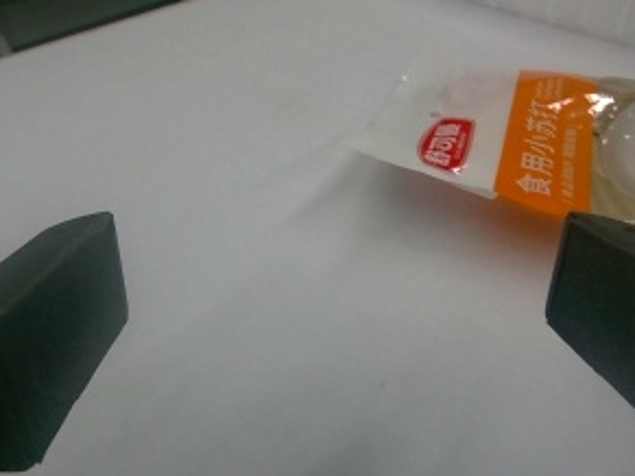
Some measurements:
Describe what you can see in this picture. A plastic packet with a clear section, an orange band with white Chinese writing and a red logo lies on a plain white surface. It is at the upper right and runs out of the frame. Two dark gripper fingers show at the left and right edges.
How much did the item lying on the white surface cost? Can't tell from the photo.
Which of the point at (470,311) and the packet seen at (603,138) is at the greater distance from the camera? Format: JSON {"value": "packet seen at (603,138)"}
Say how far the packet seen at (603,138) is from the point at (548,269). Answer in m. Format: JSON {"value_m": 0.078}
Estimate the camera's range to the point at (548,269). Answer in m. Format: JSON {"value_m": 0.187}
